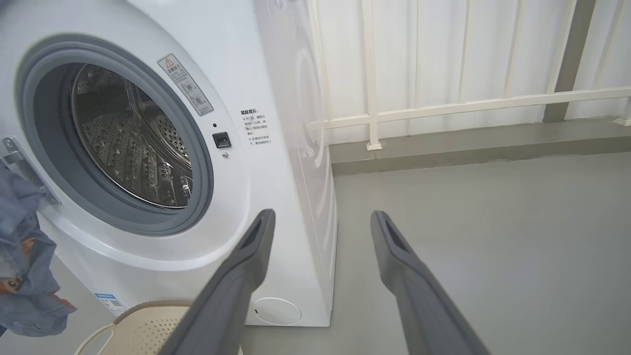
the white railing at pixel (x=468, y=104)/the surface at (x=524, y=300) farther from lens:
The white railing at pixel (x=468, y=104)
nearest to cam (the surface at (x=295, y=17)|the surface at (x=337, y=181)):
The surface at (x=295, y=17)
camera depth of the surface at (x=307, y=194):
41.3 cm
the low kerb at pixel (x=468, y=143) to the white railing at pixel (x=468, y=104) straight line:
16.9 cm
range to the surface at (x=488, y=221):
71.9 cm
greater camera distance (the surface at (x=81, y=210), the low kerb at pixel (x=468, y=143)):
The low kerb at pixel (x=468, y=143)
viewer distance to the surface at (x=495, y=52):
91.8 cm
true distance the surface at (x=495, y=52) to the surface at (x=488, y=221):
68.4 cm
